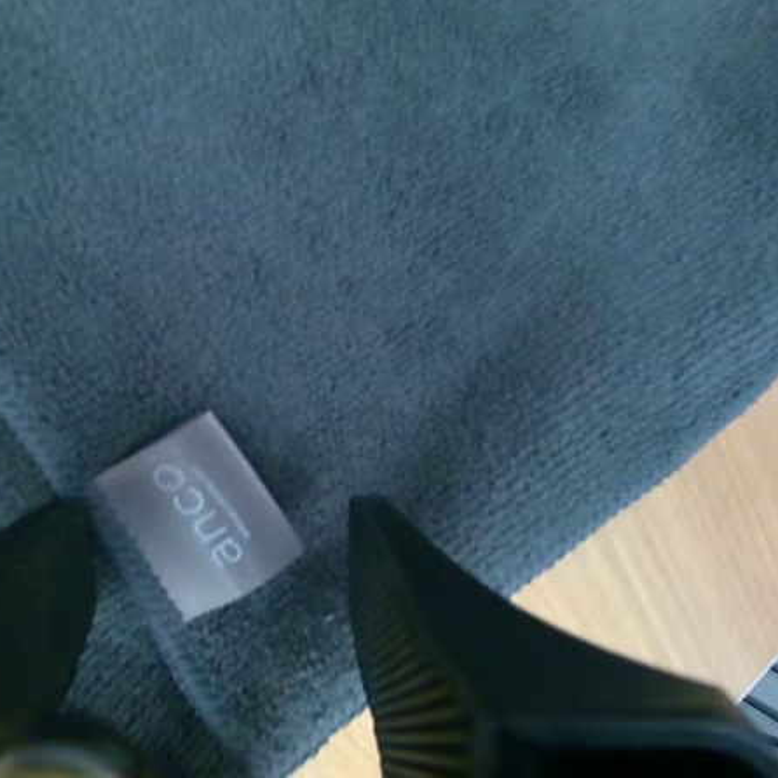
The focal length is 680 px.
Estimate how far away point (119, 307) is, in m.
0.099
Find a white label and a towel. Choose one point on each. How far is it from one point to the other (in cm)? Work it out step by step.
White label: pixel (199, 513), depth ≈ 10.1 cm
Towel: pixel (419, 204), depth ≈ 11.5 cm
Difference across the image ≈ 6.1 cm
Depth difference = 11.5 − 10.1 = 1.4 cm
Distance = √(difference across the image² + depth difference²) = √(6.1² + 1.4²) = 6.3 cm
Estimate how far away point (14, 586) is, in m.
0.077
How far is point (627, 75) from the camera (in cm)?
12.8
